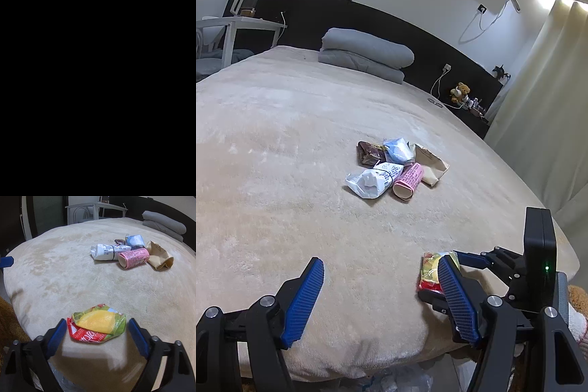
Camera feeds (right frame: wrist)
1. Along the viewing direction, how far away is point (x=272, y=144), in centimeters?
27.0 cm
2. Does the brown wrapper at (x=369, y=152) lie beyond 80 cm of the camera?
Nope
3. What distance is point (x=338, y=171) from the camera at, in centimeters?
29.9 cm
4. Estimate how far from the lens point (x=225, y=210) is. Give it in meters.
0.166 m
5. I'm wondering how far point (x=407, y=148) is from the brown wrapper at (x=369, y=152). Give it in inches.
2.5 in
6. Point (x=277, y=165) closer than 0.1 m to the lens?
Nope
